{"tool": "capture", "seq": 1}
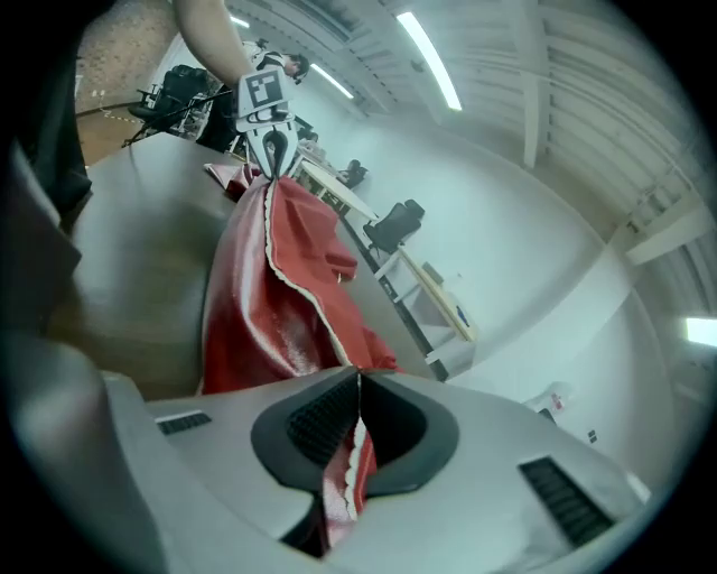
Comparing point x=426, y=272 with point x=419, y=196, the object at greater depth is point x=419, y=196.
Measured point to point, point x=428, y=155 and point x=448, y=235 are 5.1 ft apart.
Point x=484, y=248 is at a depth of 5.9 ft.
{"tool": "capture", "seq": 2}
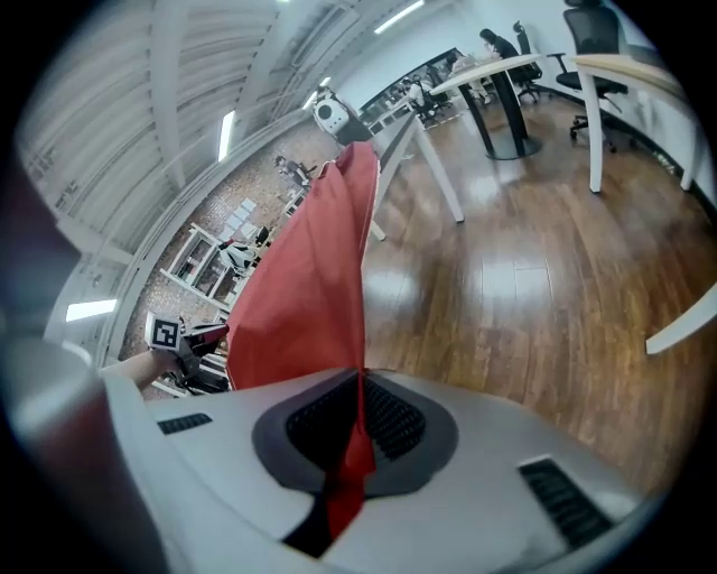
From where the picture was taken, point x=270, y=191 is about 12.1 ft away.
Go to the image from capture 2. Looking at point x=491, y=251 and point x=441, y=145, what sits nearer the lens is point x=491, y=251.
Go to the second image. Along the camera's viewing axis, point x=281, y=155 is 12.4 ft out.
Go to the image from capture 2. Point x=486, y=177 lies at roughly 3.4 ft from the camera.
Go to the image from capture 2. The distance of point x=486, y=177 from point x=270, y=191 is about 14.6 ft.
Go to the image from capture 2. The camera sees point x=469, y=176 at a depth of 3.9 ft.
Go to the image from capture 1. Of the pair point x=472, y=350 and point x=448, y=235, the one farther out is point x=448, y=235.
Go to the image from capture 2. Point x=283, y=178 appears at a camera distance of 12.8 ft.
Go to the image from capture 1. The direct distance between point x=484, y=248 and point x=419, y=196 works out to 4.2 ft.
